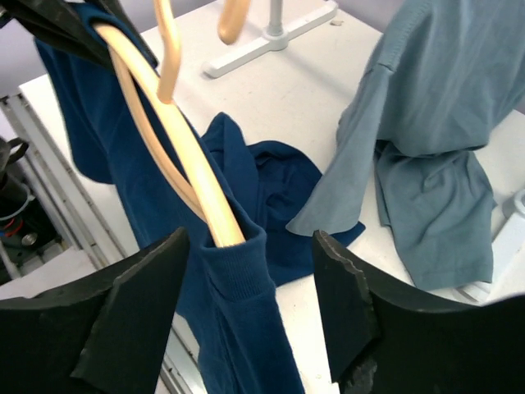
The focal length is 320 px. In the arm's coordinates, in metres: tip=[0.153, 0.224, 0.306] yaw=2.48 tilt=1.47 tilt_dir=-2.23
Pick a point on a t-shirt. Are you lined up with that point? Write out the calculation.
T-shirt: pixel (238, 328)
Going straight down, the gripper lands at: (249, 237)
Offset right in the picture ≈ -0.003 m
Offset up in the picture ≈ -0.040 m
Picture right, in the arm's axes = (cos(yaw), sin(yaw)) = (cos(2.48), sin(2.48)) = (-0.789, 0.614)
Picture up, in the arm's axes = (-sin(yaw), cos(yaw)) = (-0.614, -0.789)
Move = offset right × picture right + offset up × picture up = -0.003 × (-0.789, 0.614) + (-0.040) × (-0.614, -0.789) = (0.027, 0.030) m
Goal = tip + move = (0.153, 0.224) + (0.027, 0.030) = (0.180, 0.254) m
Distance to move = √(0.027² + 0.030²) = 0.040 m
Lined up (within 0.02 m)? 0.040 ≥ 0.02, so no
